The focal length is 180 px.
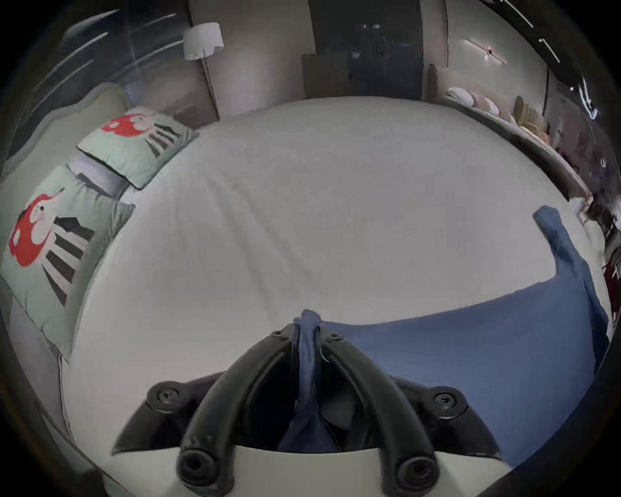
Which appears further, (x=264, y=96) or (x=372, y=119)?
(x=264, y=96)

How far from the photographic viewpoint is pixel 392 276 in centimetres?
15.4

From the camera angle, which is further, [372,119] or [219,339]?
[372,119]

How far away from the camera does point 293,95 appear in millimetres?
1740

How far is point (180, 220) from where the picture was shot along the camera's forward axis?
0.246 meters

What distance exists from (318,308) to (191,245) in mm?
182

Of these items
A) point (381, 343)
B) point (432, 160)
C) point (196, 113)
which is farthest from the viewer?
point (196, 113)

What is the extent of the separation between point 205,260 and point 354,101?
85.5 centimetres

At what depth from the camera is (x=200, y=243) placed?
0.208 metres

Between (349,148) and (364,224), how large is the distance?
0.204 metres

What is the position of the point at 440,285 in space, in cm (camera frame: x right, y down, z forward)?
(11.9, 3.5, 14.1)

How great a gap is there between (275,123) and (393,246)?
21.45 inches

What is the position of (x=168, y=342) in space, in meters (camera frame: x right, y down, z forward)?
(-0.146, 0.097, 0.134)

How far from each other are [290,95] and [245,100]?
0.551m

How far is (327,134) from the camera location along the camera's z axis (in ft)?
1.213

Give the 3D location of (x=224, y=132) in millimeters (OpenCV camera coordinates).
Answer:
(-322, -432, 549)

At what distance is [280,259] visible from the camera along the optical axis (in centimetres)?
17.8

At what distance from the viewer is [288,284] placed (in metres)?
0.162

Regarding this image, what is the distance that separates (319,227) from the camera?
0.648 ft

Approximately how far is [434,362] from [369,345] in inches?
2.40

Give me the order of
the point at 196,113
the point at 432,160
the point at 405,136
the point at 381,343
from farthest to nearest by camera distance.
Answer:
the point at 196,113
the point at 405,136
the point at 432,160
the point at 381,343

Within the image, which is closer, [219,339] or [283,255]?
[219,339]

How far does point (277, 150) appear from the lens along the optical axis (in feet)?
1.119
